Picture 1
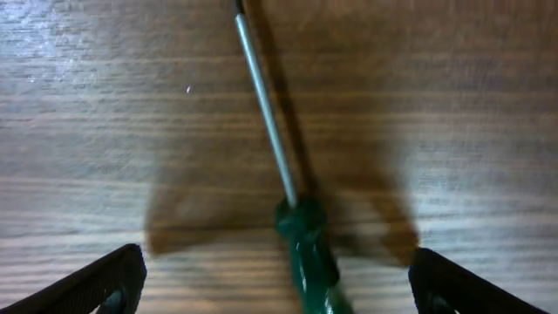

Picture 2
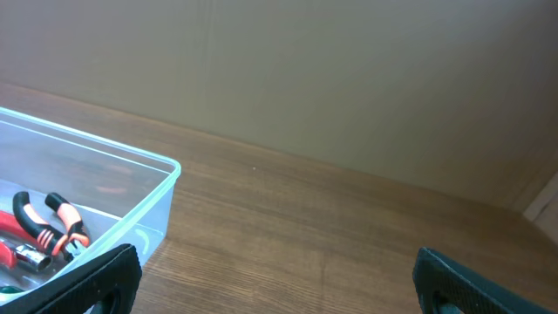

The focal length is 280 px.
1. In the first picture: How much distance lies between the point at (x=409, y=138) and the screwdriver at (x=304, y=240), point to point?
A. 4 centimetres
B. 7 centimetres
A
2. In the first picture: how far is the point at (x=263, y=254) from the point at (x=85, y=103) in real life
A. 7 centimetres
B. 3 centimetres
A
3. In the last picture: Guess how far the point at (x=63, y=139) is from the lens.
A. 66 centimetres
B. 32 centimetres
B
